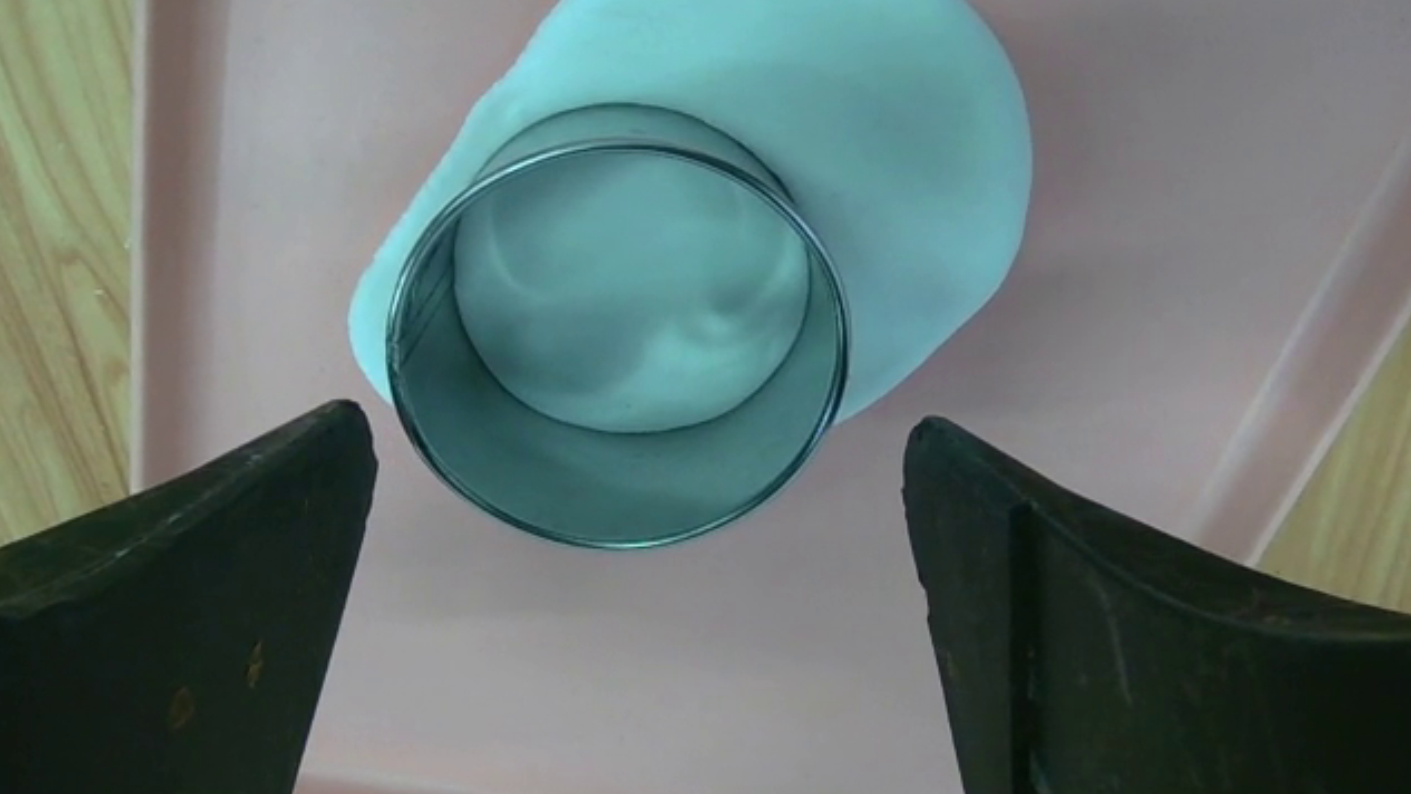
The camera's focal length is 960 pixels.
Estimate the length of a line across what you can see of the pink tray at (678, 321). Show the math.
True size ≈ 24.5 cm
Edge pixels: (137, 321), (1400, 321)
Size in pixels = 1400 − 137 = 1263 px
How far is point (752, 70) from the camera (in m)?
0.152
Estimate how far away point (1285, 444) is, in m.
0.196
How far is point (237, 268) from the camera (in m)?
0.180
